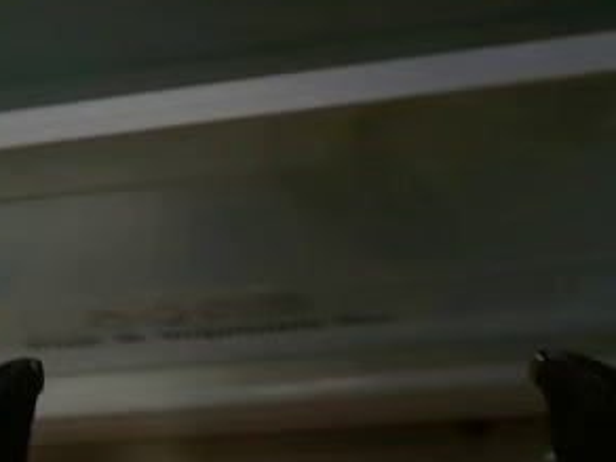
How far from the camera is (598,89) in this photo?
20.2 cm

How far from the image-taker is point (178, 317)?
1.130 feet

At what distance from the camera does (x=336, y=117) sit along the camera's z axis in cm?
21.2

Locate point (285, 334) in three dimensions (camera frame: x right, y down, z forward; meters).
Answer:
(-0.010, 0.043, 0.355)

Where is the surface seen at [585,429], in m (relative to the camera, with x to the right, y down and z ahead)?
(0.031, 0.022, 0.100)

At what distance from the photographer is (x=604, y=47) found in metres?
0.193

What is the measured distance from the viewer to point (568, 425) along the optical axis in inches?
4.13

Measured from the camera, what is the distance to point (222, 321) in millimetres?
347

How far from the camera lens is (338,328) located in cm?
34.6

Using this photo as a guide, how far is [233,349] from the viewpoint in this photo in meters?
0.366

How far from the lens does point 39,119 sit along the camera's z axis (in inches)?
8.57
